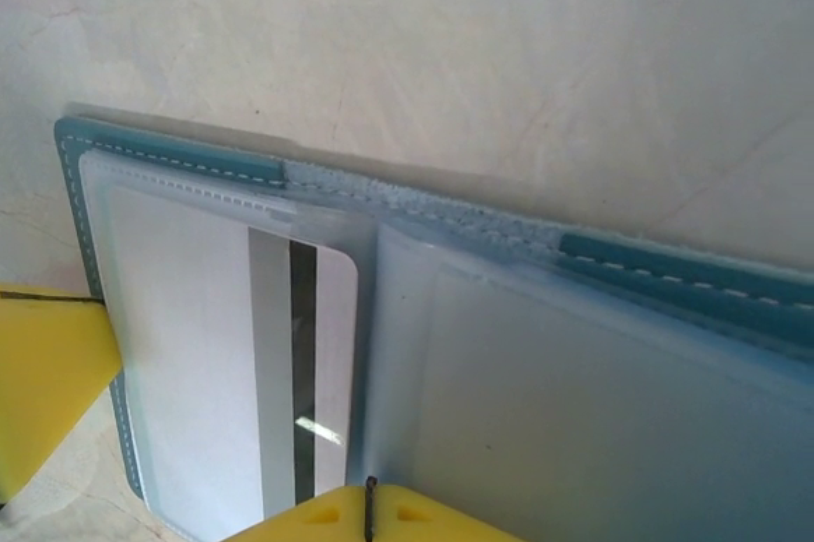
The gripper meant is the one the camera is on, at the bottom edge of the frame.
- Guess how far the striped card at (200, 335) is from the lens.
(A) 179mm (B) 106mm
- B
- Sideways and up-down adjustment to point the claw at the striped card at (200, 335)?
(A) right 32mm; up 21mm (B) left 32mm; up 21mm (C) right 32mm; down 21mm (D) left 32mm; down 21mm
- B
